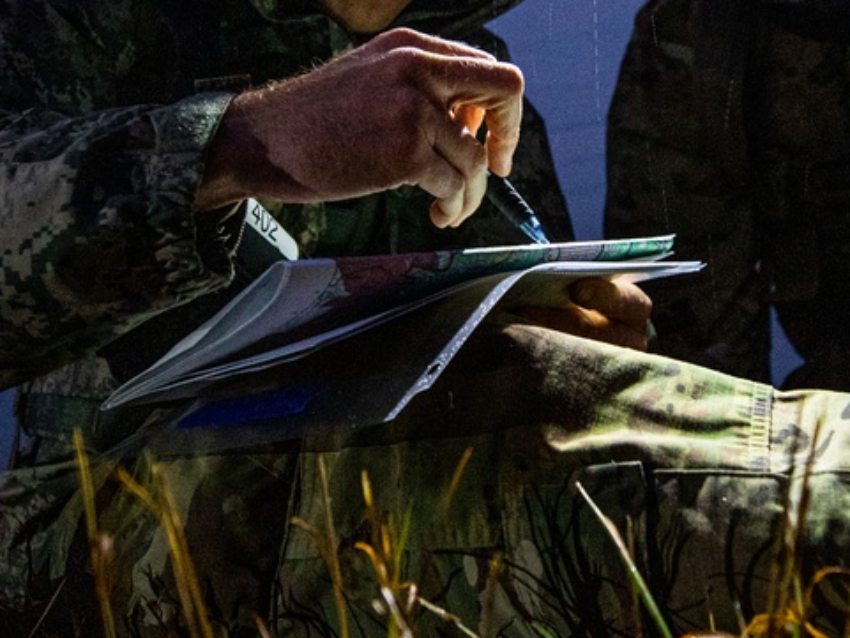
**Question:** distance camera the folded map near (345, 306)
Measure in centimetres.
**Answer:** 84.4 centimetres

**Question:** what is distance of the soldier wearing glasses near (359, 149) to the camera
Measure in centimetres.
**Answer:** 97.5 centimetres

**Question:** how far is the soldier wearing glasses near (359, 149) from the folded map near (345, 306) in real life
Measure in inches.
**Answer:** 6.3 inches

